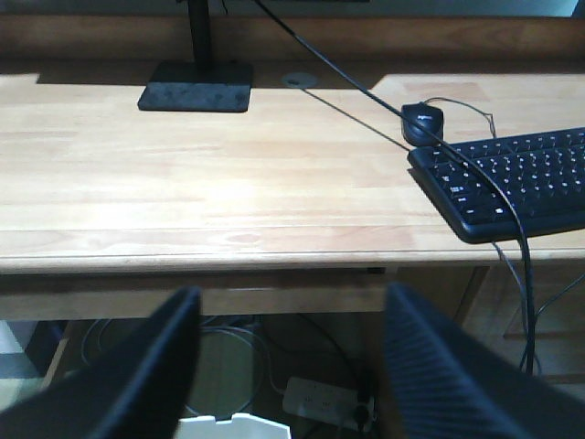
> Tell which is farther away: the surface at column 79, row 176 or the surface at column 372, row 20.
The surface at column 372, row 20.
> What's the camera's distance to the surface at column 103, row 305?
Around 52.8 cm.
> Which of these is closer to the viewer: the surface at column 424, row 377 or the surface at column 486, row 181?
The surface at column 424, row 377.
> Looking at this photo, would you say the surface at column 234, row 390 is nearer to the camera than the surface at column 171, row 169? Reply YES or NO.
NO.
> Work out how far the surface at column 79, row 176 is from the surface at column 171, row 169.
Around 11.2 cm.
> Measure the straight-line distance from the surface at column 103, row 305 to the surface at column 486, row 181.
Around 47.1 cm.
